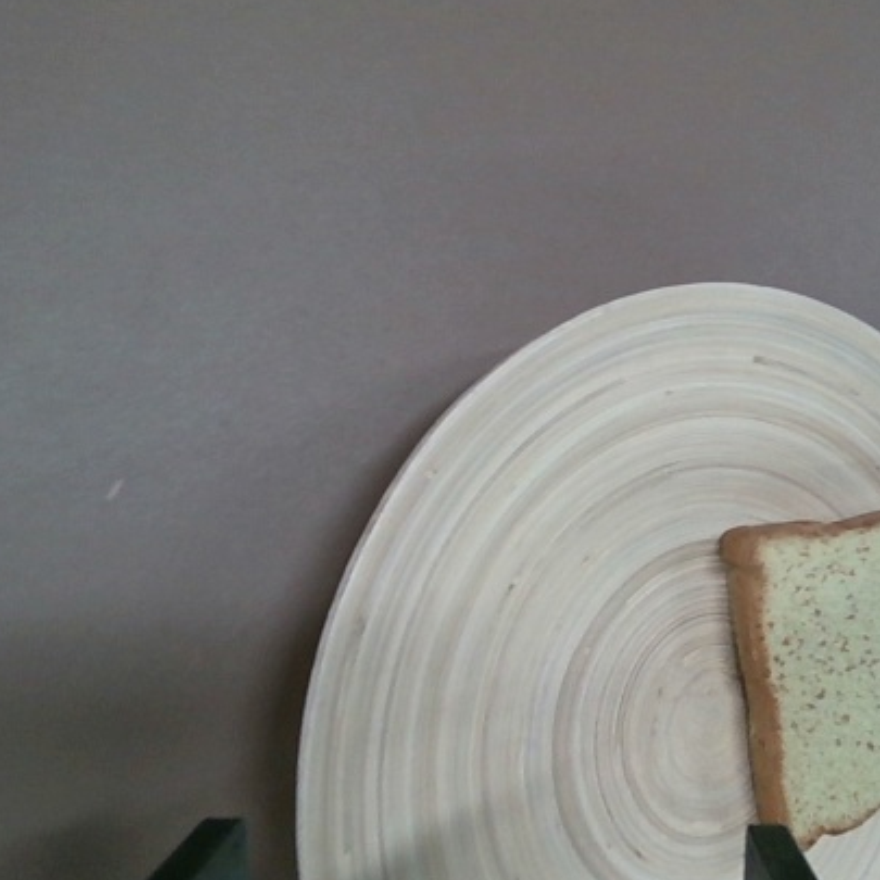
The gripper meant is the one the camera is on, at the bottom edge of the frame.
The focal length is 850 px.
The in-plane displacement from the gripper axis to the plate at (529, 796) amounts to 3 mm to the right and 32 mm down.
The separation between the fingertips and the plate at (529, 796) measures 100 mm.
